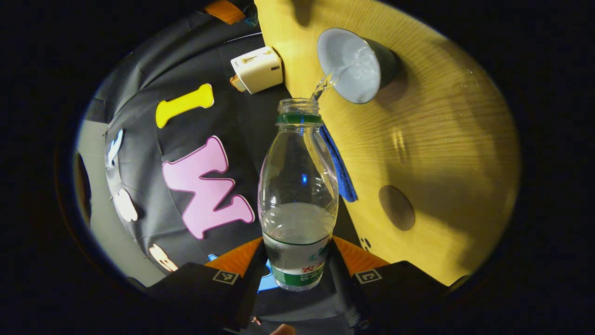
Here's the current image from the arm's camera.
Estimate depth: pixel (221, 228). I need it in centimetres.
About 44.7 centimetres.
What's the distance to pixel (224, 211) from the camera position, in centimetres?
About 45.1 centimetres.
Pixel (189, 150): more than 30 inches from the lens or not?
No.
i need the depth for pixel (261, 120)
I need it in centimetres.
About 51.4 centimetres.
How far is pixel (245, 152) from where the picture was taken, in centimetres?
About 49.2 centimetres.
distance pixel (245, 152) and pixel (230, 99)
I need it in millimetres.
About 270 millimetres.
